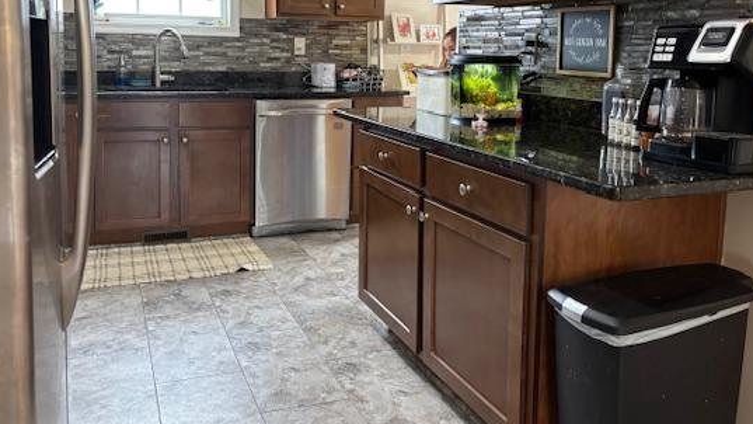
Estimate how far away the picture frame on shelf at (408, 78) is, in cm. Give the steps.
Edges: (407, 62), (411, 94)
Physical size ~ 23.7 cm
Apparent size = sqrt((411 - 407)**2 + (94 - 62)**2) = 32 px
Focal length ~ 700 px
Depth = focal length * physical size / apparent size = 700 * 23.7 / 32 = 518.4 cm
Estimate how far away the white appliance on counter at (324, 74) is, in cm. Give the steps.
Edges: (323, 62), (323, 89)
Physical size ~ 18.6 cm
Apparent size = 89 - 62 = 27 px
Depth = focal length * physical size / apparent size = 700 * 18.6 / 27 = 482.2 cm
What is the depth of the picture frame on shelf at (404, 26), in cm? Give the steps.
Edges: (403, 13), (403, 43)
Physical size ~ 21.7 cm
Apparent size = 43 - 13 = 30 px
Depth = focal length * physical size / apparent size = 700 * 21.7 / 30 = 506.3 cm
